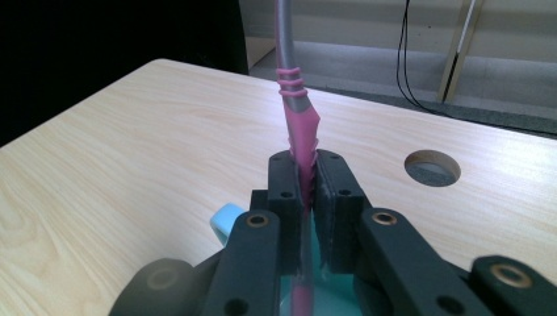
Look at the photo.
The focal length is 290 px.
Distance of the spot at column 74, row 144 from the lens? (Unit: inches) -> 16.1 inches.
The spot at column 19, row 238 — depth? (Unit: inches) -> 11.6 inches.
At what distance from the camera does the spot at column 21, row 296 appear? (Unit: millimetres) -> 247 millimetres.
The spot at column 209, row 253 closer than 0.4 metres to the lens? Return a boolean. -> True
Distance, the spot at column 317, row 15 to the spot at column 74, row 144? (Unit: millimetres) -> 1324 millimetres.
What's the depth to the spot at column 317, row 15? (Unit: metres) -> 1.422 metres.
